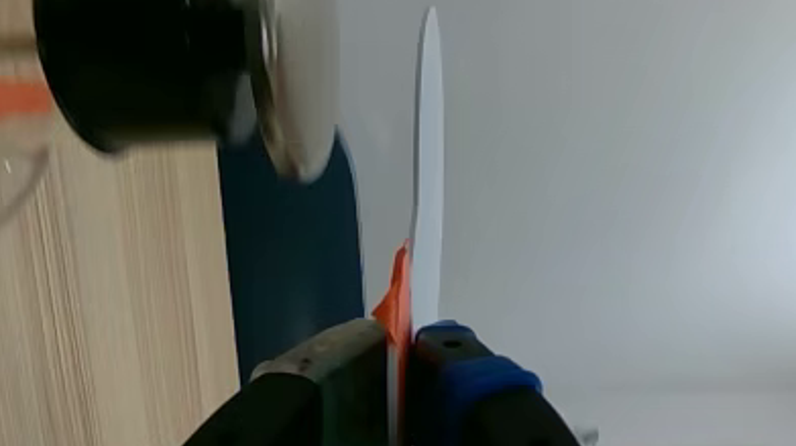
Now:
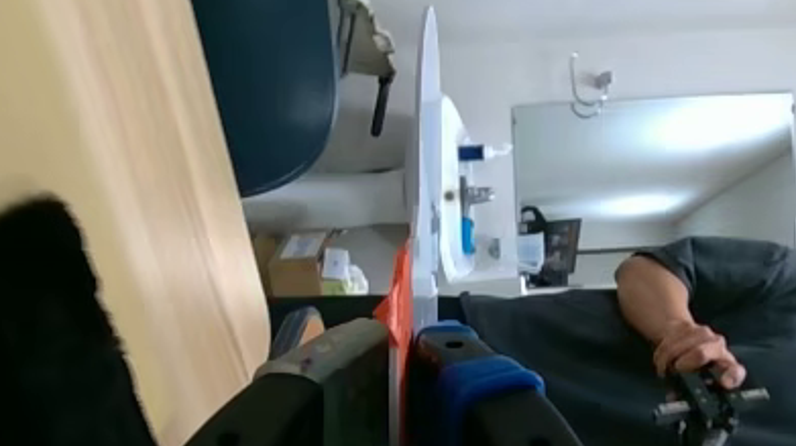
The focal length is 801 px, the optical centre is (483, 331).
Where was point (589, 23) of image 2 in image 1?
[578, 386]
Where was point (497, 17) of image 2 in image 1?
hidden
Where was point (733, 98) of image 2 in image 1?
out of view
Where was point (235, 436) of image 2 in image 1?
on the gripper
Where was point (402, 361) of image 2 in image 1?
on the gripper
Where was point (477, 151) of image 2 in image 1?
out of view
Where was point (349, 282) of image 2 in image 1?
out of view
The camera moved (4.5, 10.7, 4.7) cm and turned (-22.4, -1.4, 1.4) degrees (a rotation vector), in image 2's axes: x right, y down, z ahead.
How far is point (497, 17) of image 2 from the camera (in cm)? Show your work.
Match in image 1: hidden, so can't triangulate
Depth ≈ 240.8 cm
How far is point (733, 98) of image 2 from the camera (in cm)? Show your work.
Match in image 1: out of view, so can't triangulate
Depth ≈ 250.6 cm
